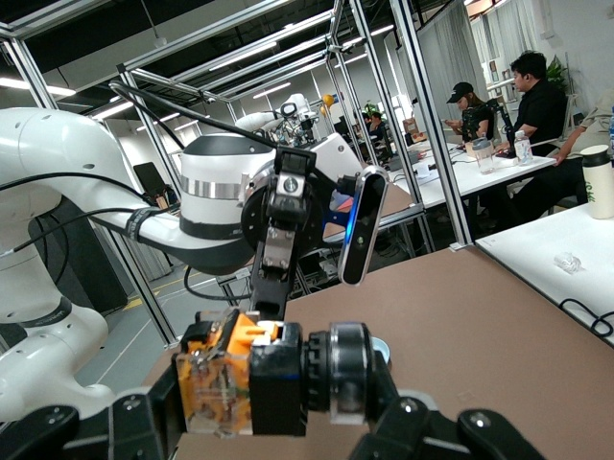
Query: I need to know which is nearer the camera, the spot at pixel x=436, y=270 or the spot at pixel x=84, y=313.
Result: The spot at pixel x=84, y=313.
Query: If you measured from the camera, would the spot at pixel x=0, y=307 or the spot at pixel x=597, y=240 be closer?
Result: The spot at pixel x=0, y=307.
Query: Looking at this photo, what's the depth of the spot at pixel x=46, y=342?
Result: 661mm.
